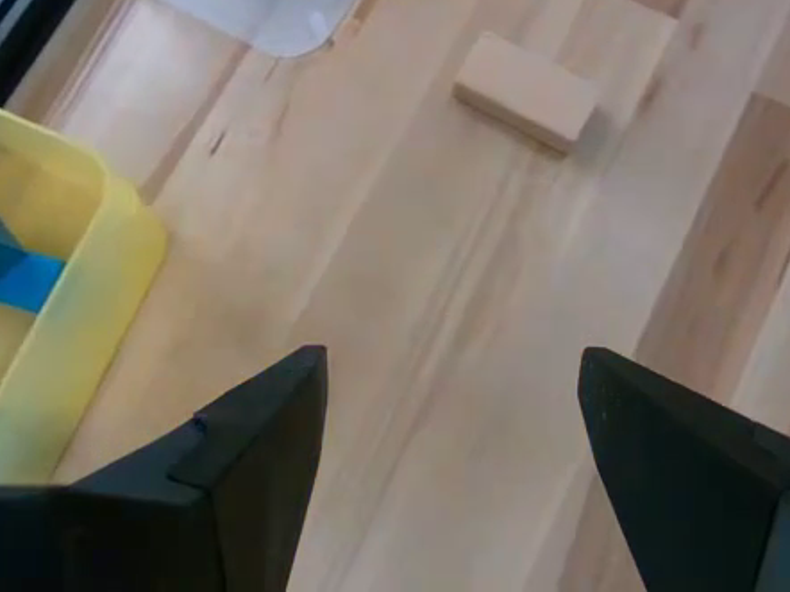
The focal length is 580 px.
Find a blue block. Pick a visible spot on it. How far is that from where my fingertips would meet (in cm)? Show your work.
Where the fingertips would meet: pixel (464, 376), depth ~ 11.0 cm
Blue block: pixel (24, 288), depth ~ 24.9 cm
Ahead = object depth - fingertip depth = 24.9 - 11.0 = 13.9 cm
Right of the fingertips ~ -17.8 cm
Down from the fingertips ~ -1.3 cm
Straight-line distance = sqrt(ahead**2 + right**2 + down**2) = sqrt(13.9**2 + (-17.8)**2 + (-1.3)**2) = 22.6 cm
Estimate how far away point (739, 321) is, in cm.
24.6
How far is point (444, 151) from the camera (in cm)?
26.7
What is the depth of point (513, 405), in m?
0.24
